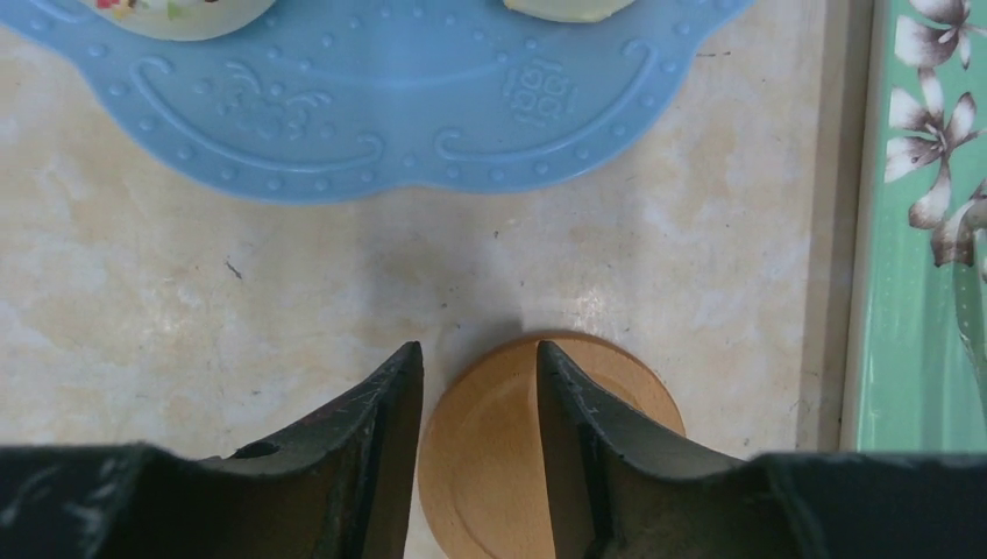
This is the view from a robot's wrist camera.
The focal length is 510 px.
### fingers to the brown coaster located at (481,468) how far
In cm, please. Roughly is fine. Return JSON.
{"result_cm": 4}

